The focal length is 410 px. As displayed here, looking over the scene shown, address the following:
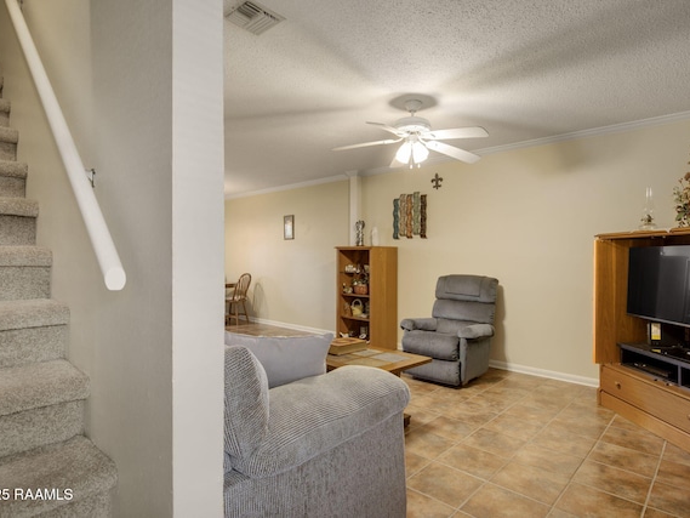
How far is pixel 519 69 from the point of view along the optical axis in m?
2.68

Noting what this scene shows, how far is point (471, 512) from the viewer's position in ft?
6.48

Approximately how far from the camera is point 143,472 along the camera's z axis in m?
1.03

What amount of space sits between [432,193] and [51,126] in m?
4.35

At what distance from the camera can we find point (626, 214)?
3721 millimetres

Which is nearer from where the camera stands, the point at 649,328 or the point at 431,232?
the point at 649,328

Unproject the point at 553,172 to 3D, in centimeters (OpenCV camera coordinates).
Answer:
(211, -87, 415)

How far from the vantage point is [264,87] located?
119 inches

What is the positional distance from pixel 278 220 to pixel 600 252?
500cm

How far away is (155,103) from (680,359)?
133 inches

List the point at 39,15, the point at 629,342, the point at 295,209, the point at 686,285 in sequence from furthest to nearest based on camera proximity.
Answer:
the point at 295,209, the point at 629,342, the point at 686,285, the point at 39,15

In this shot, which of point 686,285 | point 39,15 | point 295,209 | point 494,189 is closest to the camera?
point 39,15

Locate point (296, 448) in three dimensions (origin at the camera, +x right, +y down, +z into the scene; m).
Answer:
(-0.15, 0.59, 1.29)

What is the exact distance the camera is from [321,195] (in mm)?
6430

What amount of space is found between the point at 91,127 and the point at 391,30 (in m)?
1.64

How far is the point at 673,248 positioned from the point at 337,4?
9.33ft

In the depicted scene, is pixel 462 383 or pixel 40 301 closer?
pixel 40 301

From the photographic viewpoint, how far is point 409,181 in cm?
535

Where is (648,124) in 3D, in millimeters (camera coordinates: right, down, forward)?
(2658, -1181, 3582)

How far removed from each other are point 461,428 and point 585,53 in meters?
2.57

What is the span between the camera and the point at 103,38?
1246 millimetres

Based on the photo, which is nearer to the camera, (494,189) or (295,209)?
(494,189)

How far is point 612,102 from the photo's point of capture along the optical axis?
320 centimetres
